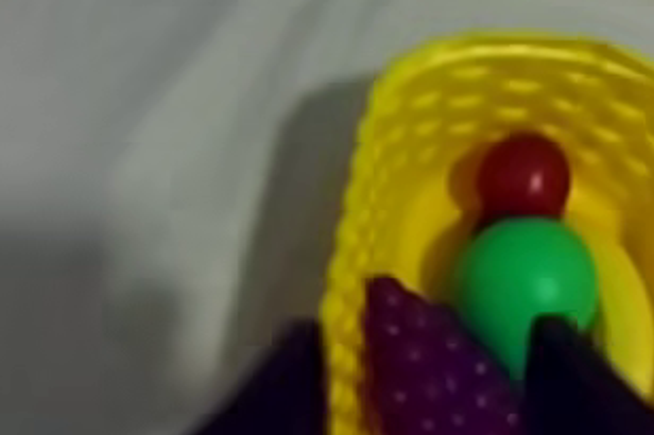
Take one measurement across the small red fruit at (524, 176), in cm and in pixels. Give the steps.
Physical span ≈ 5.2 cm
Edges: (473, 182), (571, 171)
Apparent span = √((571 − 473)² + (182 − 171)²) = 99 px
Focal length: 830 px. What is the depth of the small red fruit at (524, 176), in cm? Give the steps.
Depth = focal length × physical span ÷ apparent span = 830 × 5.2 ÷ 99 = 43.6 cm
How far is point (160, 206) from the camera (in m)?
0.45
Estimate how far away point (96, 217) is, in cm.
43.9
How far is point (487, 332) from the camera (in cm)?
38.0
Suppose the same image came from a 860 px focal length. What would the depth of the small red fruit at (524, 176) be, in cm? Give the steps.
Depth = focal length × physical span ÷ apparent span = 860 × 5.2 ÷ 99 = 45.2 cm
